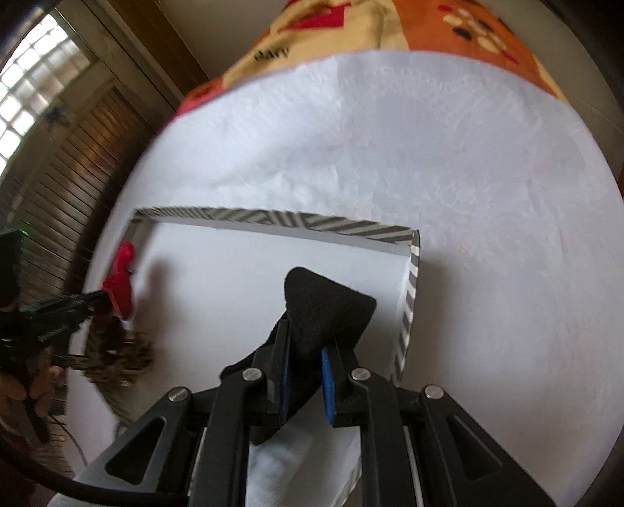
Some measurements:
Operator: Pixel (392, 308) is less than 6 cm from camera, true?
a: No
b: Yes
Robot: a
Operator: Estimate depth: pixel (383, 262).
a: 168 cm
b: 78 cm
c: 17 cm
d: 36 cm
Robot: c
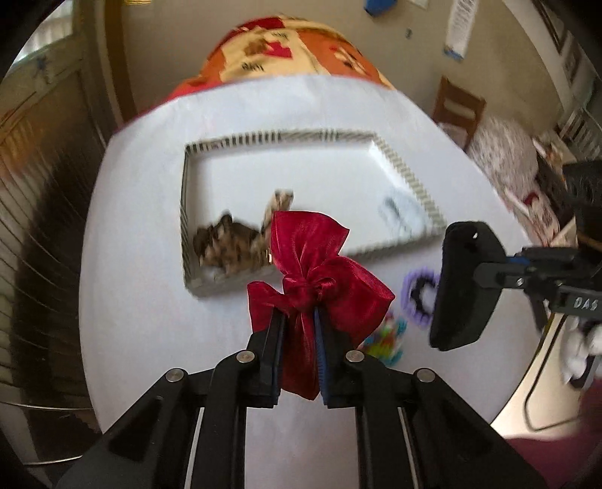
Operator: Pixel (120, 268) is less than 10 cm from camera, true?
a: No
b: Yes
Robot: a
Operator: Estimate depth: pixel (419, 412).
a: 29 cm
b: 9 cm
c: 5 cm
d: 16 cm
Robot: c
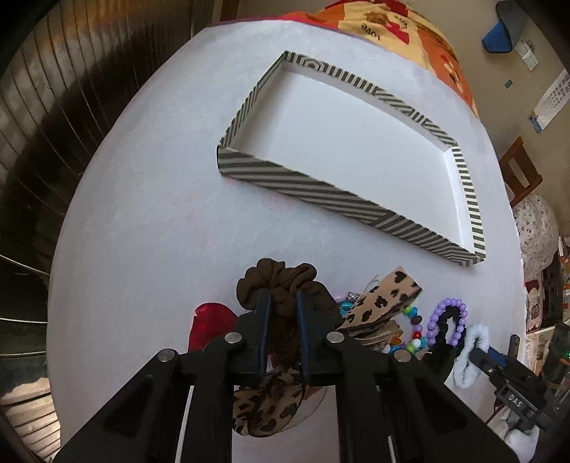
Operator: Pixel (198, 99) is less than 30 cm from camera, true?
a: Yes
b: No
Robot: a
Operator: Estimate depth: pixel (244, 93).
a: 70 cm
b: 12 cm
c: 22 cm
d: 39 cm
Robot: c
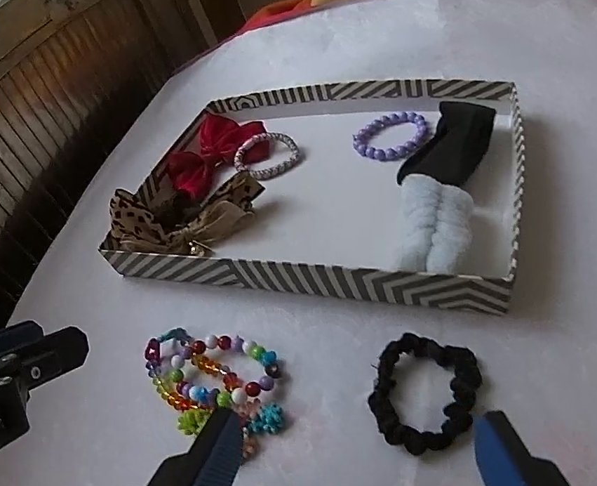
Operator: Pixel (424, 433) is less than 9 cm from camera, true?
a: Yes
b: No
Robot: b
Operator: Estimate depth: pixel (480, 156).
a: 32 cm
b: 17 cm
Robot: a
